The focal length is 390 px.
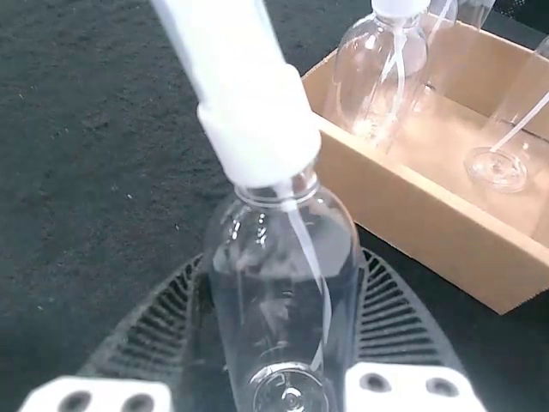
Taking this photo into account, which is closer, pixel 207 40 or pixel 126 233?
pixel 207 40

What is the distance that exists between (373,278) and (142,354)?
6.6 centimetres

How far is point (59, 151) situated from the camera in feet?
0.788

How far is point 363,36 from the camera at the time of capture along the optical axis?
0.571ft

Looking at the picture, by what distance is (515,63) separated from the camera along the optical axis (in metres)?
0.238

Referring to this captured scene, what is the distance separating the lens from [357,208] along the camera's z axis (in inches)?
8.71

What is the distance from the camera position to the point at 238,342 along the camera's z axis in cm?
12.3

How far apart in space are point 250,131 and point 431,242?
0.471 feet

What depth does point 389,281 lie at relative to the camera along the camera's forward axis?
113 millimetres

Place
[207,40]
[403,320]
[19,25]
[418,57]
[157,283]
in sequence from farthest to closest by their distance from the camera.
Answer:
[19,25], [157,283], [418,57], [403,320], [207,40]

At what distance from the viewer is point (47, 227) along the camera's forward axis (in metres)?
0.211

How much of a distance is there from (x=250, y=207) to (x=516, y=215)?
0.191 metres

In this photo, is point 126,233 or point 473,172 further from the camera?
point 473,172

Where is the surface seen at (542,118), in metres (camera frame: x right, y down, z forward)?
(0.172, -0.052, 0.245)

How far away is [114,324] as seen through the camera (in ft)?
0.599

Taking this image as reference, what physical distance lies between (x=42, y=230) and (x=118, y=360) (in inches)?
5.97

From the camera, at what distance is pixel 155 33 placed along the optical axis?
1.031 ft

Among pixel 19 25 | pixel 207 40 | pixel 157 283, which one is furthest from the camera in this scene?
pixel 19 25

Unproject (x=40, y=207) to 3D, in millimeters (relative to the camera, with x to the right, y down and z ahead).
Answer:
(-127, 3, 217)

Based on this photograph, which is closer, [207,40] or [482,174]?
[207,40]

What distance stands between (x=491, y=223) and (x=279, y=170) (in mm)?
124

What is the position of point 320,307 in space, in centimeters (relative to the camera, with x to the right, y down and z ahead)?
(1.5, 3.1, 11.4)

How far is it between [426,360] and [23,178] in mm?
232
